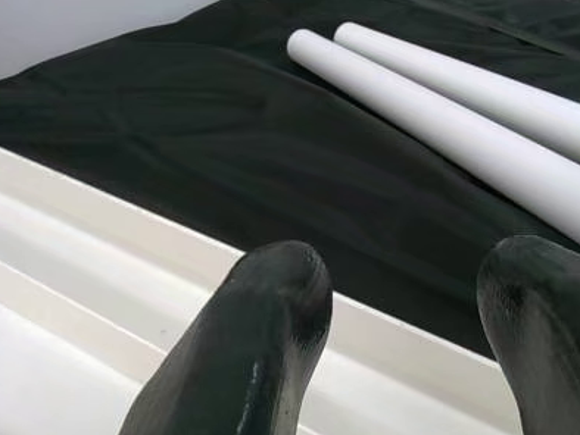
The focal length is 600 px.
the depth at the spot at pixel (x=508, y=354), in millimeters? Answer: About 87 mm.
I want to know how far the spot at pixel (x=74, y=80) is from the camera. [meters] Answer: Somewhere near 0.422 m.
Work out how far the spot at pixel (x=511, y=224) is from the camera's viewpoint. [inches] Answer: I'd estimate 11.8 in.
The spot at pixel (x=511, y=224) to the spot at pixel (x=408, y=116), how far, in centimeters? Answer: Roughly 10.9 cm.
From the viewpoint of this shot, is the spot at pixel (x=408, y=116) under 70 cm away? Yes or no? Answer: yes
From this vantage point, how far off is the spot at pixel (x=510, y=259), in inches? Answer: Roughly 3.3 in from the viewpoint.
